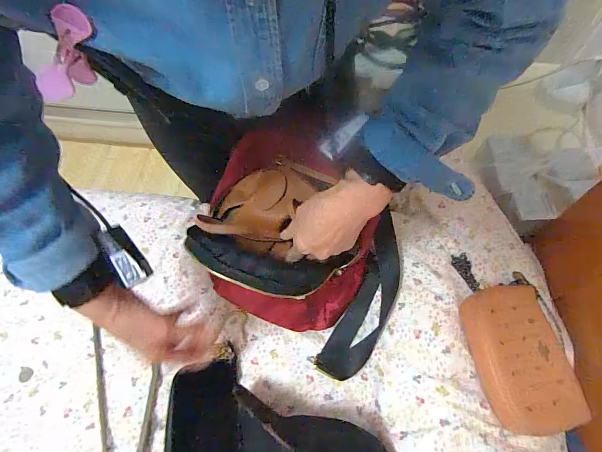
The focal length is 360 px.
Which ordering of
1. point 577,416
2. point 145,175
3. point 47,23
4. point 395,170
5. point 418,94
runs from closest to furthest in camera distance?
point 47,23
point 418,94
point 395,170
point 577,416
point 145,175

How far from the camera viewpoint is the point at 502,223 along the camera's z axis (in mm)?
675

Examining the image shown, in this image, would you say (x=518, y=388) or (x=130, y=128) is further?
(x=130, y=128)

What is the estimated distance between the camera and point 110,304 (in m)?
0.403

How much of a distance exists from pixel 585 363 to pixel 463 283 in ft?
0.798

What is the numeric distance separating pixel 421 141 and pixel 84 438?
63.4 cm

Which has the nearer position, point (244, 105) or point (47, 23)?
point (47, 23)

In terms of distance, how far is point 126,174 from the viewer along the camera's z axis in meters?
1.472

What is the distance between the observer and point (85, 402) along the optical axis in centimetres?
57.7

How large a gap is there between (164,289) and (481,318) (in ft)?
1.768

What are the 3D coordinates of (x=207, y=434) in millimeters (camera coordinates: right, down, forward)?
(-142, 316, 553)

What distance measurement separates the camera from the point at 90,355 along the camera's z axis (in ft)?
2.005

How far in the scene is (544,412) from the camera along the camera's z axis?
48.4 centimetres

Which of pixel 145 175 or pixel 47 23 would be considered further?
pixel 145 175

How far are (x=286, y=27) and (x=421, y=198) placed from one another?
0.542 metres

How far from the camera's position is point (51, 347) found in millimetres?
618

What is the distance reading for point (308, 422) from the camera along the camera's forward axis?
56.2 cm

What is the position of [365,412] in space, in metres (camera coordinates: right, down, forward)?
(0.100, 0.287, 0.559)

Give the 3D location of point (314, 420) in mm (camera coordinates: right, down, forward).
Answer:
(22, 301, 563)

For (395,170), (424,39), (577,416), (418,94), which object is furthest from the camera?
(577,416)

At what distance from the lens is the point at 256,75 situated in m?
0.284

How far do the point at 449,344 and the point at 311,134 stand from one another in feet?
1.232

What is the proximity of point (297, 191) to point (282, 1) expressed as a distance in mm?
314
